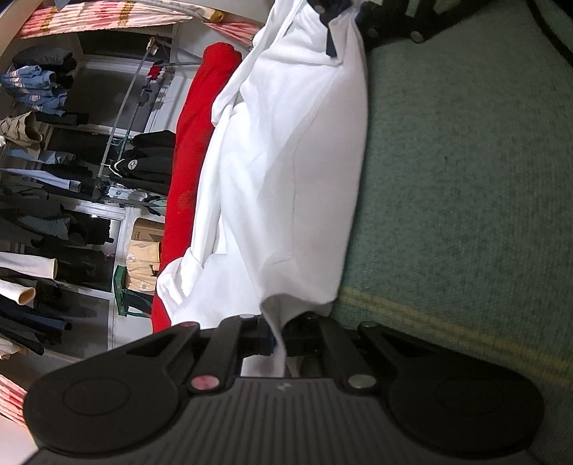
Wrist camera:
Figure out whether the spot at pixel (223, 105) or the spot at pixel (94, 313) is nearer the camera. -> spot at pixel (223, 105)
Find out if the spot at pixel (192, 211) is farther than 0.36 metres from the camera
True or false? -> true
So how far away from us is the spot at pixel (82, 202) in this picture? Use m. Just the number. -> 1.94
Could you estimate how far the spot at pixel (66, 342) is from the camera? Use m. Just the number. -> 1.81
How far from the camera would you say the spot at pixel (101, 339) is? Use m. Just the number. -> 1.96
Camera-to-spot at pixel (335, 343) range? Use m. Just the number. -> 0.08
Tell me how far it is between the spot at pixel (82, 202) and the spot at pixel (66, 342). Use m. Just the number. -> 1.38
